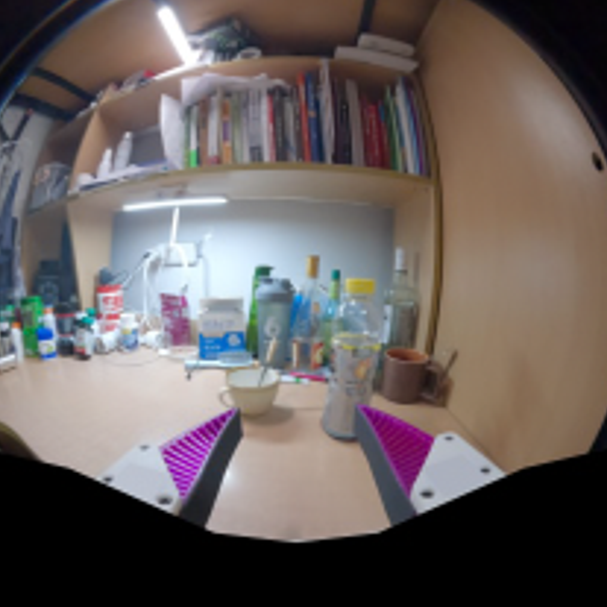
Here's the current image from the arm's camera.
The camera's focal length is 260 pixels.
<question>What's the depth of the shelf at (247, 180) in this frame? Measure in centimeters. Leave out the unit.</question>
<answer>55.8</answer>
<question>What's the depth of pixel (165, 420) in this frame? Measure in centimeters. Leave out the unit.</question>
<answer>35.0</answer>
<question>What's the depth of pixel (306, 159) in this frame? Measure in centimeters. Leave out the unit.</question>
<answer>50.5</answer>
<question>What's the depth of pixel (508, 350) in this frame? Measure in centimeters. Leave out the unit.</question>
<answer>28.7</answer>
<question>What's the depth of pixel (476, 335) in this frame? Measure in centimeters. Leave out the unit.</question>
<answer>37.7</answer>
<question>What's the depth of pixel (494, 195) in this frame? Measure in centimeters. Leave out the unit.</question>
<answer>30.8</answer>
